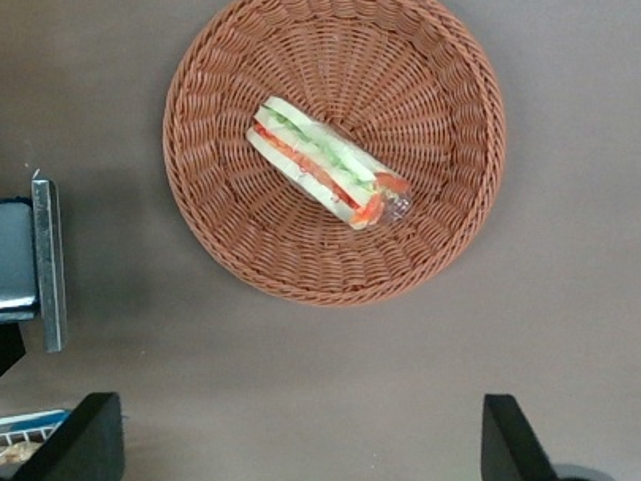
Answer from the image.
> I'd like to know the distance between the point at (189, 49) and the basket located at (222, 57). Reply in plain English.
Around 0.033 meters, point to point.
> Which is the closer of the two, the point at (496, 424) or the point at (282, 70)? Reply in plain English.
It's the point at (496, 424).
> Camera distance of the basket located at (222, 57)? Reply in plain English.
Looks like 0.523 meters.
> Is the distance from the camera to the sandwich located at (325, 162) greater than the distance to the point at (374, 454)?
no
